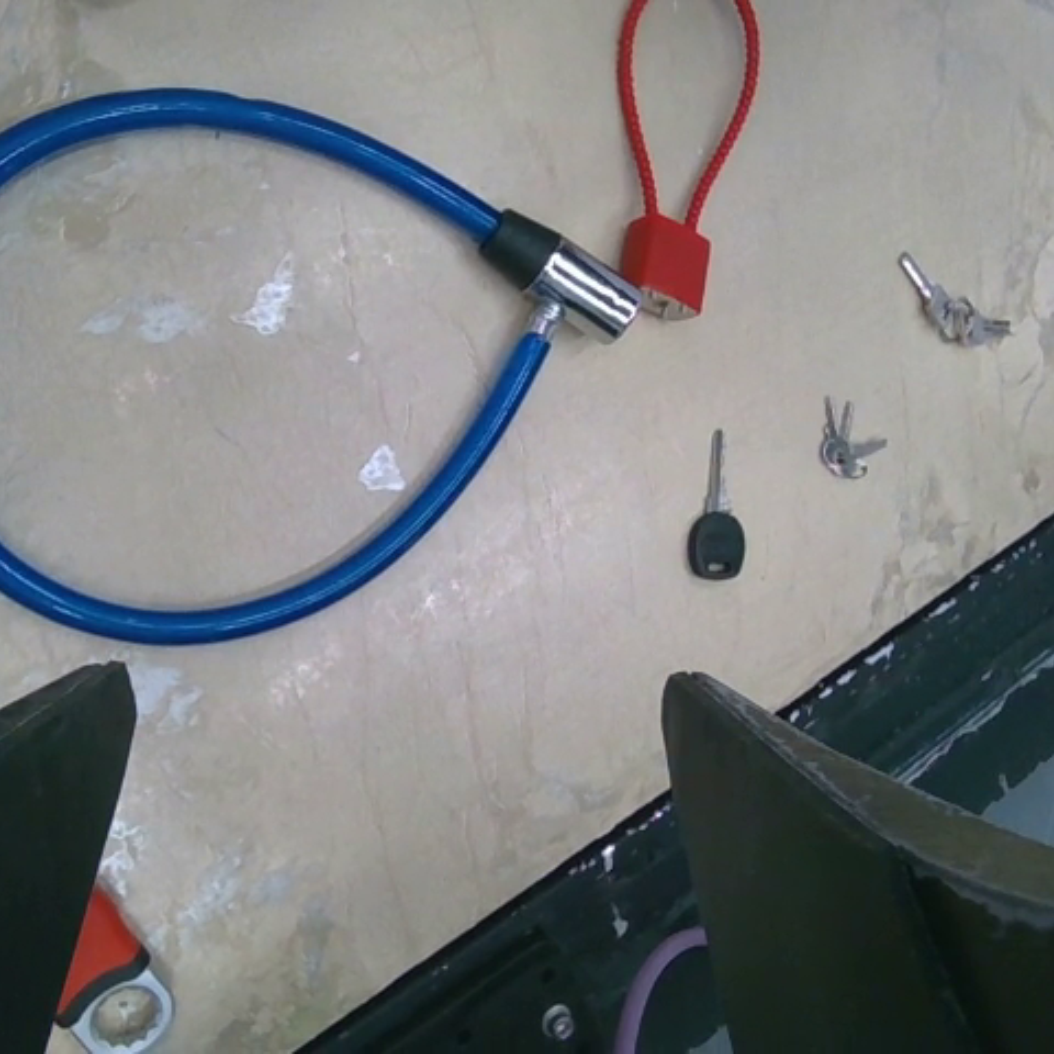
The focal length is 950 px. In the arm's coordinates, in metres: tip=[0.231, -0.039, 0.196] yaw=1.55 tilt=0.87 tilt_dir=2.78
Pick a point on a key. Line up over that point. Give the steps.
Key: pixel (719, 543)
Spot straight below the gripper: (214, 583)
Gap right in the picture: about 0.210 m
Gap up in the picture: about 0.010 m
Picture right, in the arm's axes = (cos(yaw), sin(yaw)) = (cos(1.55), sin(1.55)) = (0.021, 1.000)
Picture up, in the arm's axes = (-sin(yaw), cos(yaw)) = (-1.000, 0.021)
Move = gap right * picture right + gap up * picture up = 0.210 * (0.021, 1.000) + 0.010 * (-1.000, 0.021) = (-0.006, 0.210) m
Target = tip + move = (0.231, -0.039) + (-0.006, 0.210) = (0.225, 0.171) m
Distance to move = sqrt((-0.006)^2 + 0.210^2) = 0.210 m
Lined up before moving (within 0.02 m)? 0.210 >= 0.02, so no
